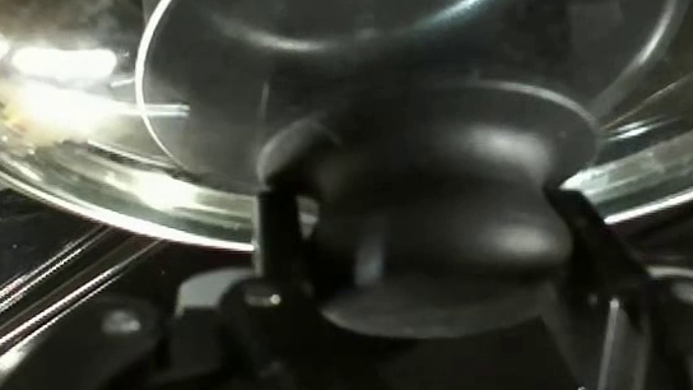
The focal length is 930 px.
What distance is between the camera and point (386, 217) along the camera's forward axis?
0.495 feet

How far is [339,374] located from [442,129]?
0.214 feet

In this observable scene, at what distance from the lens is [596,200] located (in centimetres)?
20.8

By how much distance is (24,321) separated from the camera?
60.3 centimetres

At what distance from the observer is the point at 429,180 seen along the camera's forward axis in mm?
154

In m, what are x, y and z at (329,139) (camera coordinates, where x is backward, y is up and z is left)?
(-0.163, 0.010, 0.003)

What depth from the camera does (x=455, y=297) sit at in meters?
0.152

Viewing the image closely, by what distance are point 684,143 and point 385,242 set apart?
0.083 metres

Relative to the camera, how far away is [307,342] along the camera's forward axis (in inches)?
4.46

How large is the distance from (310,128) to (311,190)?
0.011 meters

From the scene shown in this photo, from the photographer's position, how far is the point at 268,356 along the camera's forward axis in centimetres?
10.9

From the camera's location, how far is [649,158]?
7.98 inches

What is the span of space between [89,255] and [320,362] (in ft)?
1.604

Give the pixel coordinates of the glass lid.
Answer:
(9, 86)

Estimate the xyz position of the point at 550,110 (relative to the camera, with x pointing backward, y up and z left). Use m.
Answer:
(-0.162, 0.015, -0.034)
